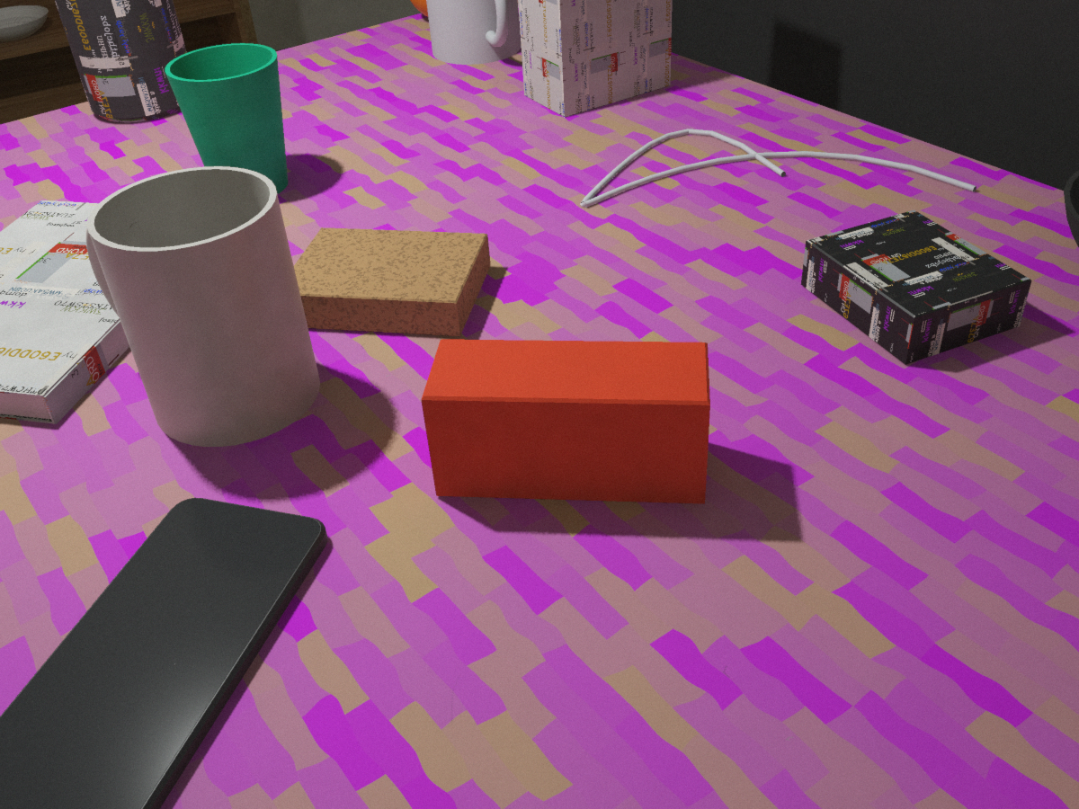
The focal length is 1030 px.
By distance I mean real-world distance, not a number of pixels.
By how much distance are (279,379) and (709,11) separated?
27.26 inches

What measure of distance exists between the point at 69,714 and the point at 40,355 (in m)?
0.23

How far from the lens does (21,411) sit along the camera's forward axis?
516 mm

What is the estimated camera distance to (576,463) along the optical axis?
0.43 m

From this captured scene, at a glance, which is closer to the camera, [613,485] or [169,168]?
[613,485]

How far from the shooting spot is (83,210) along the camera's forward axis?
0.67 meters

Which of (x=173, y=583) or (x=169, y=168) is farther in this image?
(x=169, y=168)

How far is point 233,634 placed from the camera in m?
0.39

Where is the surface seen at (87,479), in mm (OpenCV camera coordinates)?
(-209, 35, 478)

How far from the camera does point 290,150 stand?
76.8 cm

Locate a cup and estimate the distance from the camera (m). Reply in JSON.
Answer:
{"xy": [233, 107], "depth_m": 0.654}

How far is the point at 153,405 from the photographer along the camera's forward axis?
1.624 feet

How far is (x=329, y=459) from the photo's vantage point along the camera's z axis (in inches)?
18.86

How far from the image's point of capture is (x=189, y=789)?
1.134ft

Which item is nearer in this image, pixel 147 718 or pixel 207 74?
pixel 147 718

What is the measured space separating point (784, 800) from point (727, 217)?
1.316ft

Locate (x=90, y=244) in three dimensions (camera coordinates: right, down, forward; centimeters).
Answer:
(-22.0, -7.8, 50.5)

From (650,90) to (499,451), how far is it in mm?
482

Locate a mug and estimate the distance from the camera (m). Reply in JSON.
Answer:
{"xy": [207, 302], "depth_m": 0.445}
